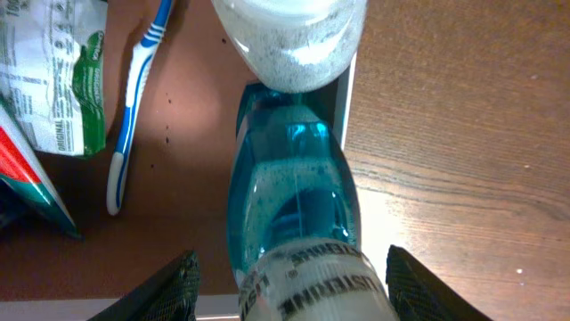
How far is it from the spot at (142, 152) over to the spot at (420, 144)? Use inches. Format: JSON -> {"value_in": 8.0}
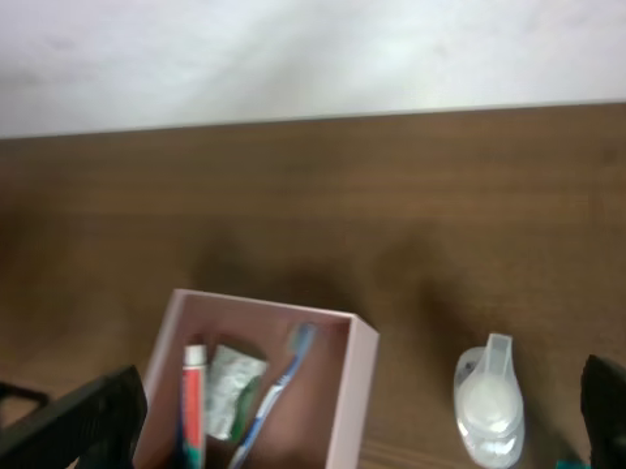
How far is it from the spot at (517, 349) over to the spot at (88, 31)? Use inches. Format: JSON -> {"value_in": 23.5}
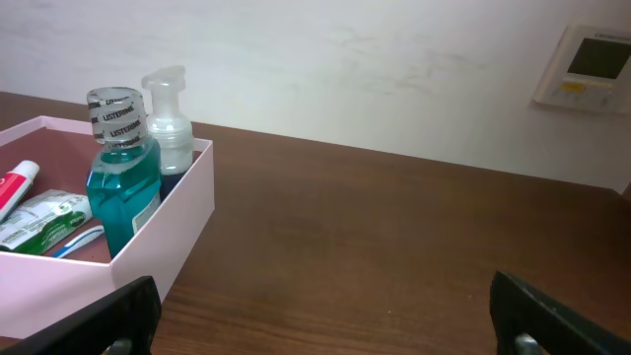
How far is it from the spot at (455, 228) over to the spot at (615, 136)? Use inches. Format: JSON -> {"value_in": 16.0}
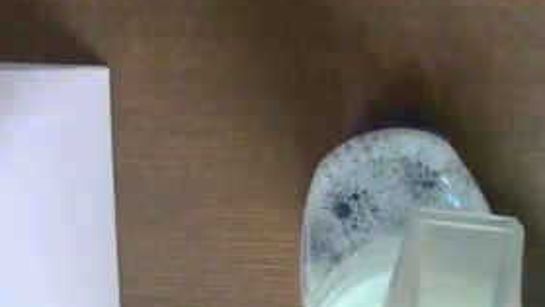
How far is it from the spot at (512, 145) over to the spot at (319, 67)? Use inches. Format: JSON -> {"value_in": 3.0}
